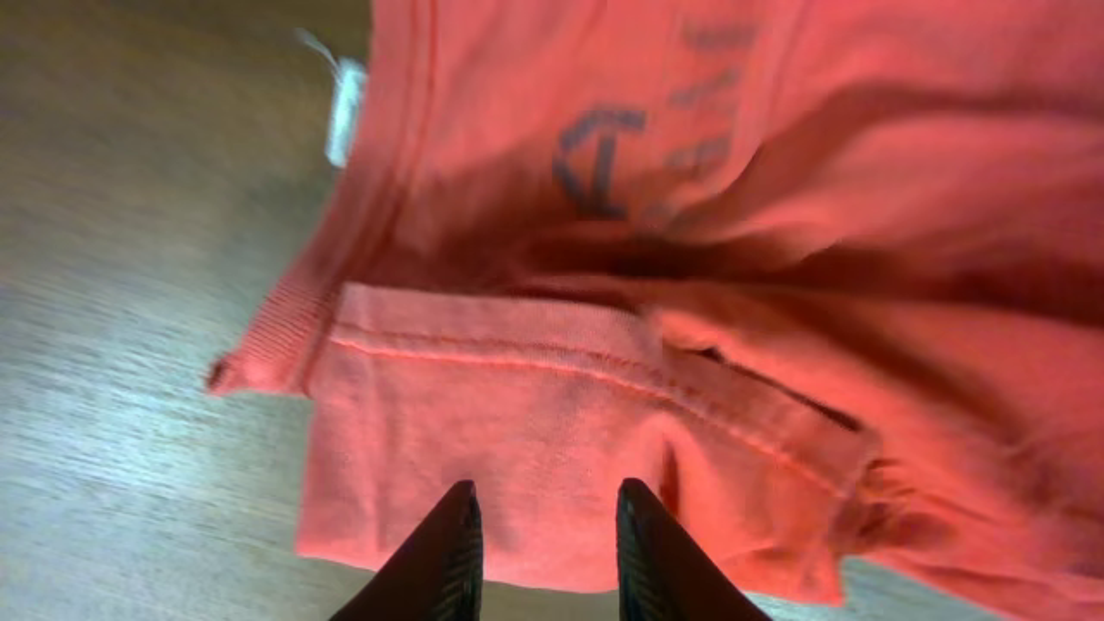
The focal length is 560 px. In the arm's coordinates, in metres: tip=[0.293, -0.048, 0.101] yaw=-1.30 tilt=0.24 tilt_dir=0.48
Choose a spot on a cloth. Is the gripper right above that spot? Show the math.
Cloth: pixel (699, 264)
Spot straight below the gripper: (567, 337)
Gap right in the picture ≈ 0.044 m
Gap up in the picture ≈ 0.028 m
Picture right, in the arm's axes = (cos(yaw), sin(yaw)) = (cos(-1.30), sin(-1.30)) = (0.267, -0.964)
Picture up, in the arm's axes = (-sin(yaw), cos(yaw)) = (0.964, 0.267)
Move = gap right × picture right + gap up × picture up = 0.044 × (0.267, -0.964) + 0.028 × (0.964, 0.267) = (0.039, -0.035) m
Target = tip + move = (0.293, -0.048) + (0.039, -0.035) = (0.332, -0.083) m
Length of the move = √(0.039² + (-0.035)²) = 0.052 m
Lined up (within 0.02 m)? 0.052 ≥ 0.02, so no
